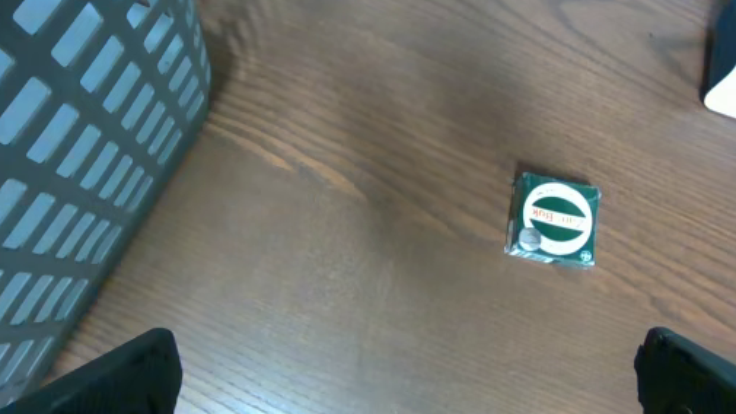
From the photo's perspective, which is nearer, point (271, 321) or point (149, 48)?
point (149, 48)

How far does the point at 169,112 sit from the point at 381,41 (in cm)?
19.8

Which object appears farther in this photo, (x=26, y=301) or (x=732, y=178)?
(x=732, y=178)

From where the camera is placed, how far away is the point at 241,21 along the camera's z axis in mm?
415

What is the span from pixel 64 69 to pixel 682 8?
0.520 meters

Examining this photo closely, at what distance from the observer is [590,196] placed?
360 mm

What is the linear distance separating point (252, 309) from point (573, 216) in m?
0.251

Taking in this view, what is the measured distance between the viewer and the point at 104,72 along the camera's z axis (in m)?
0.219

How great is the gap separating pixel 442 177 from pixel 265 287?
16.3 cm

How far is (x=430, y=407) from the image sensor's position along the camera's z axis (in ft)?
1.129

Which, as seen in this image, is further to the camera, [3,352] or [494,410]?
[494,410]

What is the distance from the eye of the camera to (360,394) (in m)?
0.345

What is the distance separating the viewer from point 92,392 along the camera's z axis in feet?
0.256

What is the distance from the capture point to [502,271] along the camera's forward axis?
1.213 ft

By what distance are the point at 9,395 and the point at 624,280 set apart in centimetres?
42.2

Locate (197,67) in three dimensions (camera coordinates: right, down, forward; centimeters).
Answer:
(-11.1, -9.1, 31.4)

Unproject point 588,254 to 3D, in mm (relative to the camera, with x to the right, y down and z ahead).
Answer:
(167, 36, 349)

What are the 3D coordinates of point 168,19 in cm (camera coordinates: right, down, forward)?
(-10.4, -9.8, 25.1)

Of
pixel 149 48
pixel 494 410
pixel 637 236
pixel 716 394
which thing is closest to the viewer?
pixel 716 394

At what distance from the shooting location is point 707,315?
0.366 m

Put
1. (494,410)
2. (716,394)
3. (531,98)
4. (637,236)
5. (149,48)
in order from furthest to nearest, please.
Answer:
(531,98), (637,236), (494,410), (149,48), (716,394)

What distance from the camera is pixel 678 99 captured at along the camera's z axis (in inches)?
16.32

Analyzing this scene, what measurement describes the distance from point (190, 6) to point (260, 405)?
26.3 cm
